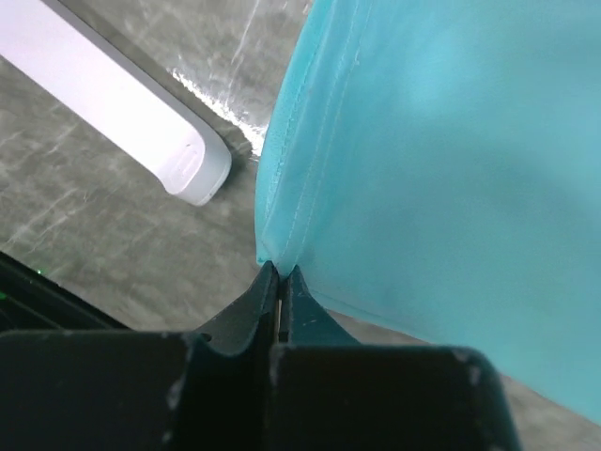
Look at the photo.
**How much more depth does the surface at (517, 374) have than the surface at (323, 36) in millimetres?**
Around 53 millimeters deeper.

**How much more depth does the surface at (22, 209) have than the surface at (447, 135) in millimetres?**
Around 39 millimeters deeper.

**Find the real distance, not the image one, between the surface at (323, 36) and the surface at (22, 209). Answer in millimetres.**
approx 185 millimeters

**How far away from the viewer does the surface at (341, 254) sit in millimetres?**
About 186 millimeters.

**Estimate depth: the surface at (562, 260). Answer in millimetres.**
The surface at (562, 260) sits about 177 millimeters away.

